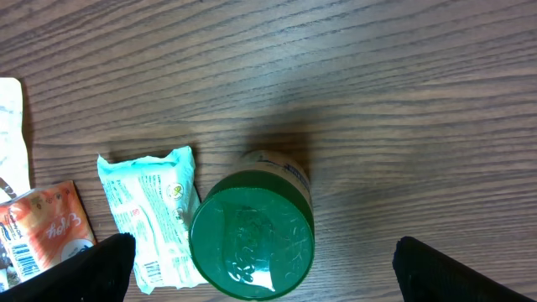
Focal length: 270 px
Prompt: If fog creeps into the image from the bottom edge, which of the green packet at <148, 183> or the barcode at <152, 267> is swallowed first?
Response: the barcode

Prompt: Numbering the items starting from the image's left edge, which gets number 1, the green packet at <148, 183> or the green lid?
Response: the green packet

Prompt: If a robot wrongly reported which side of the green packet at <148, 183> the green lid is on, what did it report, right or left?
Response: left

Prompt: To hold on to the barcode for as long as possible while panning, which way should the camera go, right or left?
Response: left

Prompt: With two side-by-side cameras at this spot, which would have the bigger pixel offset between views: the barcode or the green lid?
Response: the green lid

Prompt: Suppose the barcode gets bumped leftward in the photo. Does that move it toward the centre?
Response: no

